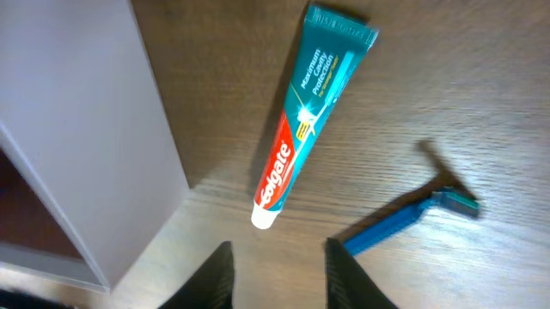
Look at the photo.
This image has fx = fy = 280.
Question: From which side should air be blown at the razor at pixel (404,218) to move it away from the photo's middle, right or left?
Answer: left

Question: Is a small rightward camera yaw a good way to centre the razor at pixel (404,218)?
Answer: yes

Question: In image coordinates where y increases downward, which object has the smaller y value: the toothpaste at pixel (305,129) or the razor at pixel (404,218)?
Answer: the toothpaste

